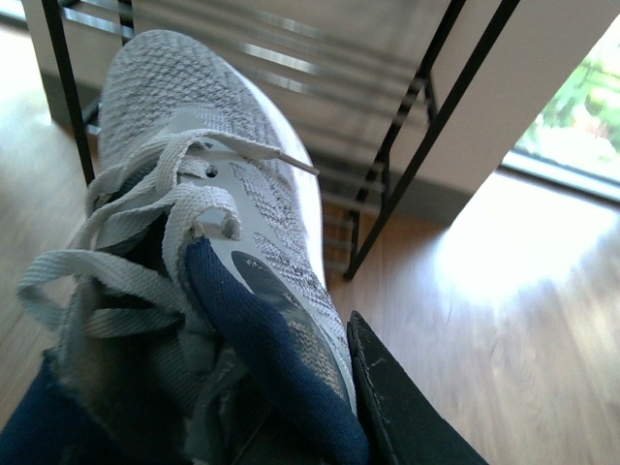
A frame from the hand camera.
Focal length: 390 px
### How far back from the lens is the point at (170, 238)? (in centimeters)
7.8

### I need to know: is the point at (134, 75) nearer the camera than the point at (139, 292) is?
No

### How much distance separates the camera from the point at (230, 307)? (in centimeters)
6.6

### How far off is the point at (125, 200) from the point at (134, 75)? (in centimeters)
8.5

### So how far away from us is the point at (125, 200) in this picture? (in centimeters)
9.4

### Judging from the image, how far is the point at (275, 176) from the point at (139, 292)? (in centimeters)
6.0

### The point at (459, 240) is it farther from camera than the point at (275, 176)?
Yes

